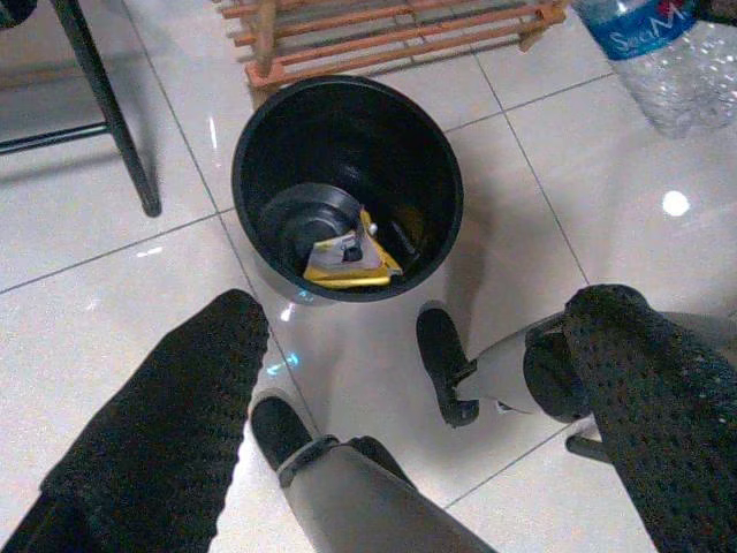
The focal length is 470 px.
Does the surface at [108, 229] fall at a range of less than 30cm from the camera?
No

distance from camera to the surface at [90, 480]?
5.5cm

The surface at [455, 233] from the surface at [90, 480], distance?
49.7cm

How far is the surface at [491, 331] away from the surface at [645, 358]?
70.6cm

From the camera, how far is the surface at [209, 54]?
71.1cm

